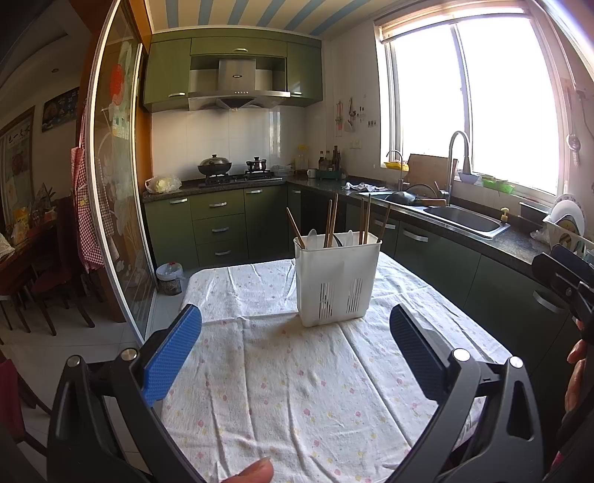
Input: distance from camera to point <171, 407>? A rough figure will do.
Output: 0.2 m
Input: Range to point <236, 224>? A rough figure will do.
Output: 2.0 m
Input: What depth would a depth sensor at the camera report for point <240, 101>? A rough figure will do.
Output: 1.8 m
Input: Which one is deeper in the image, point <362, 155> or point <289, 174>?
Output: Point <289, 174>
